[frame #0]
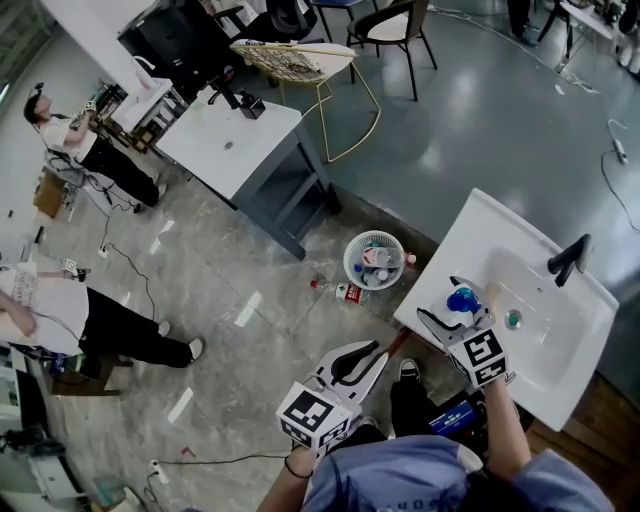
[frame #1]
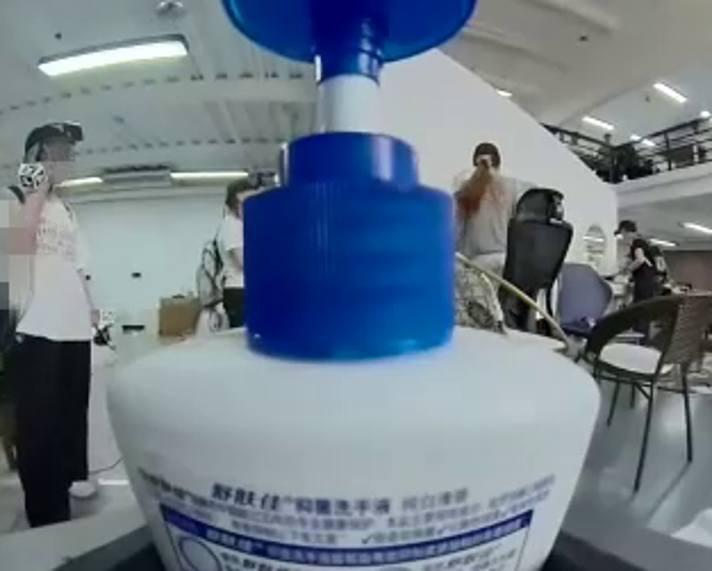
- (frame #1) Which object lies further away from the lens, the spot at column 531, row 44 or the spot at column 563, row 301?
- The spot at column 531, row 44
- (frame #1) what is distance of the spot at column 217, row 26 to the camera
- 7.6 ft
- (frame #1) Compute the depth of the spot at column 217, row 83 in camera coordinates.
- 10.3 ft
